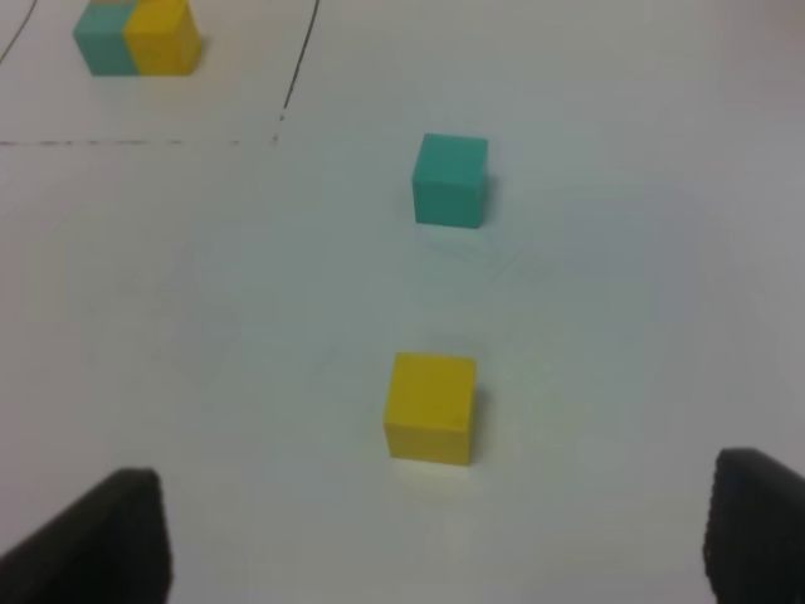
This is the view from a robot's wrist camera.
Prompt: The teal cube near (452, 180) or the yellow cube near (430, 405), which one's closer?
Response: The yellow cube.

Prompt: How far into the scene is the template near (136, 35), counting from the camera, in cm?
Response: Approximately 50.7 cm.

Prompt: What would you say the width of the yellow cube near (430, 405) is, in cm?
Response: Approximately 3.7 cm.

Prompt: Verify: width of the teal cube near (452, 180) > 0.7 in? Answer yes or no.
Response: Yes.

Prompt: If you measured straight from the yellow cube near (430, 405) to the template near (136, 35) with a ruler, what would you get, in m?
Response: Approximately 0.345 m.

